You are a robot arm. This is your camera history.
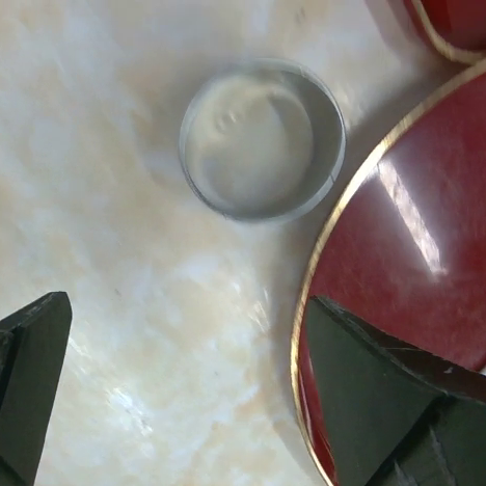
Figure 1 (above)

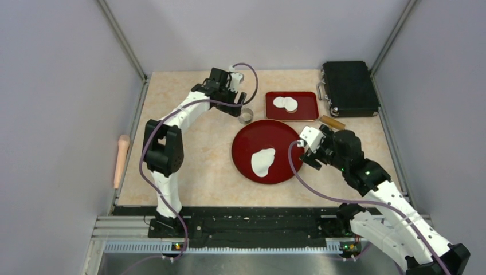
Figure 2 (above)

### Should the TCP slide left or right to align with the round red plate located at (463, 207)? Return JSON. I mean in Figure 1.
{"answer": "right"}

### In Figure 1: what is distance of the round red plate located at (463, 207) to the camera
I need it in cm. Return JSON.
{"answer_cm": 23.6}

